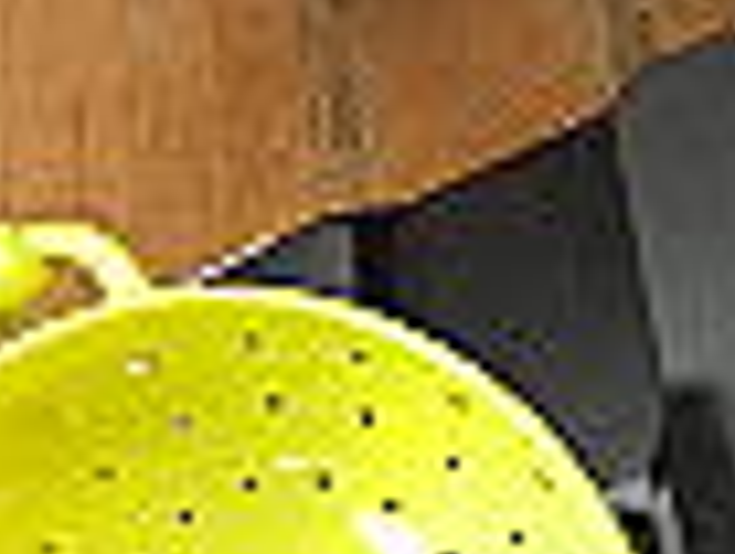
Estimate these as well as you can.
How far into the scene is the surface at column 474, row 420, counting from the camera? Roughly 151 mm from the viewpoint.
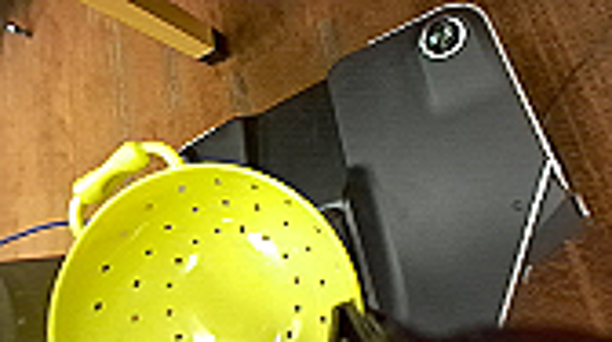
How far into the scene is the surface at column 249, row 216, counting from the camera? Roughly 164 mm from the viewpoint.
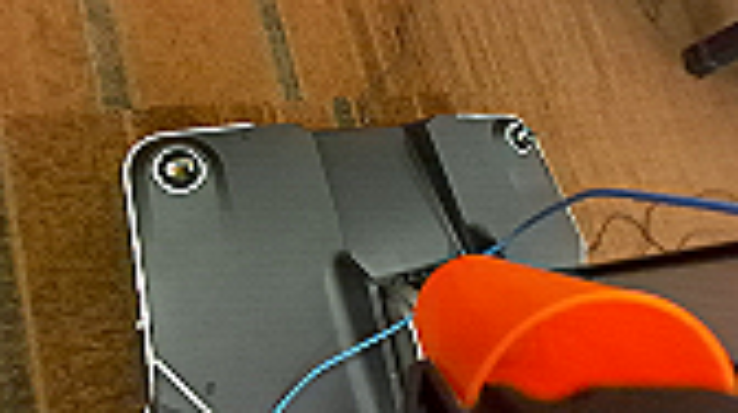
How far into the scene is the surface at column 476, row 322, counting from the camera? Roughly 116 mm from the viewpoint.
